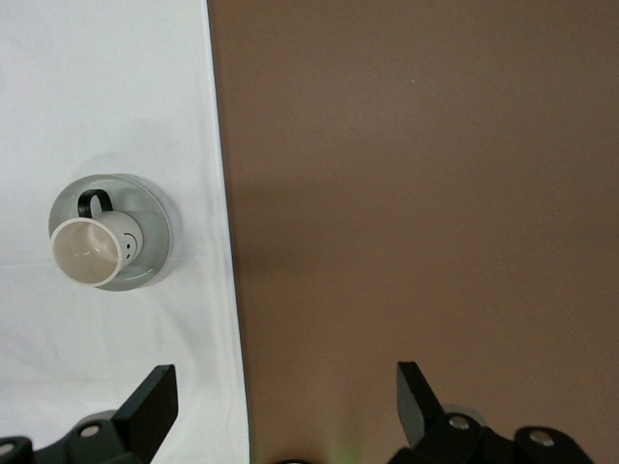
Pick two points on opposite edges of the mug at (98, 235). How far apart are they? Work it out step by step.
Real size ≈ 11.4 cm
Edge pixels: (63, 272), (122, 212)
Apparent size = √((122 - 63)² + (272 - 212)²) = 84 px
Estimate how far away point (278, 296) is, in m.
0.613
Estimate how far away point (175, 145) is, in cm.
55.4
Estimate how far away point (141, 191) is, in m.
0.564
